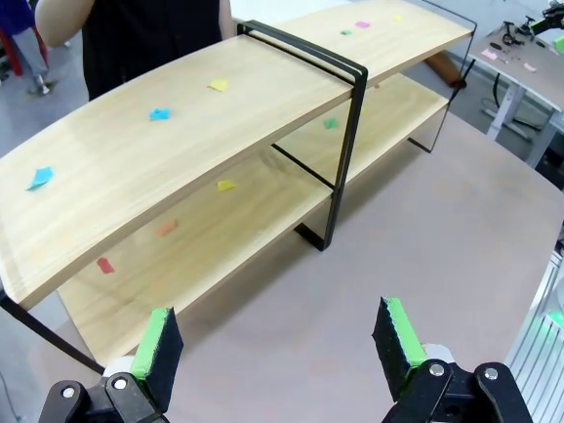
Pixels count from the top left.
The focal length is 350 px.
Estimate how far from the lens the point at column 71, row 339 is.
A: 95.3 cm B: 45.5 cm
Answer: B
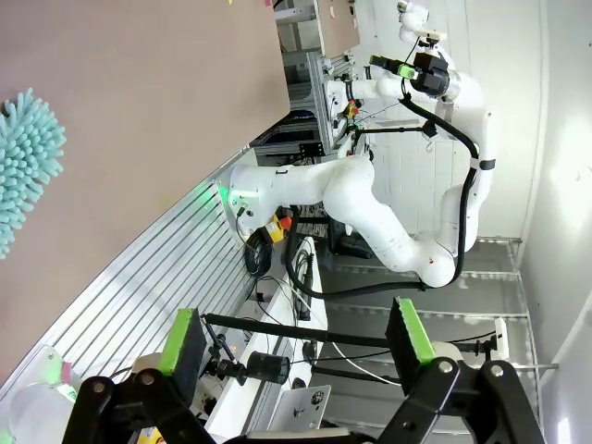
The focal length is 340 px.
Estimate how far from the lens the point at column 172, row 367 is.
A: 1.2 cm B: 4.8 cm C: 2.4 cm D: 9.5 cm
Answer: D
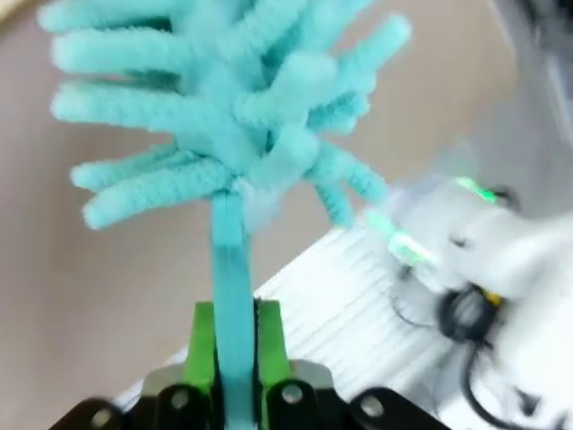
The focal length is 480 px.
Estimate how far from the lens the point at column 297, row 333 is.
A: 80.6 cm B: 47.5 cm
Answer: A
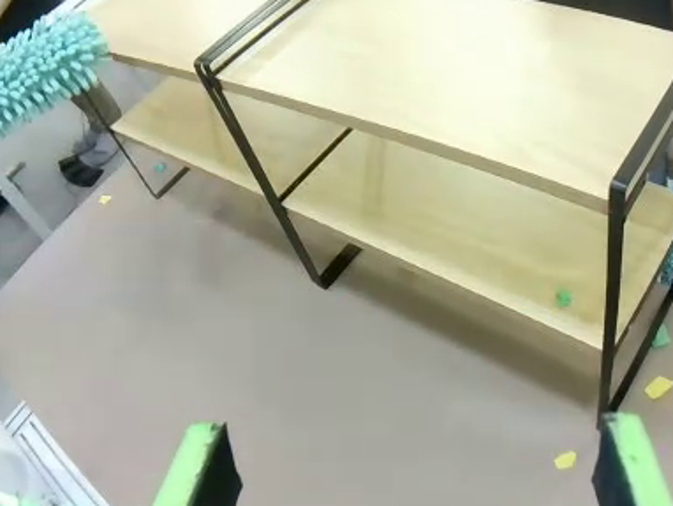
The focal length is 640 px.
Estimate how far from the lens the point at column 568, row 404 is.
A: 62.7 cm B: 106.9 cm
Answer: A
